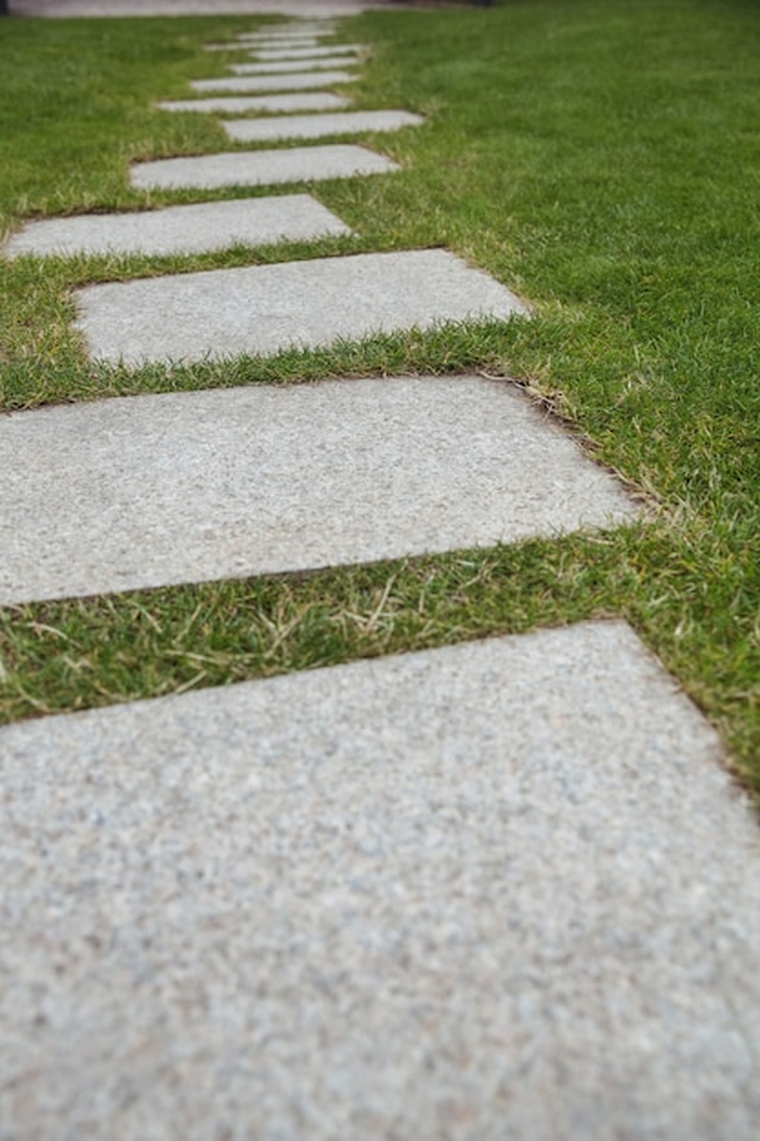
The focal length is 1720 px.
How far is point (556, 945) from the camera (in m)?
1.35
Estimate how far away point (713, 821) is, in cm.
142.8
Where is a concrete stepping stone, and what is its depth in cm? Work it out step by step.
Location: (287, 305)
Edge pixels: (79, 323), (513, 294)
Span in the image = sqrt((513 - 79)^2 + (323 - 294)^2) = 435 px
Physical span ≈ 58.0 cm
Depth = focal length * physical span / span in the image = 1720 * 58.0 / 435 = 229.3 cm
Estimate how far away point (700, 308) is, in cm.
223.5
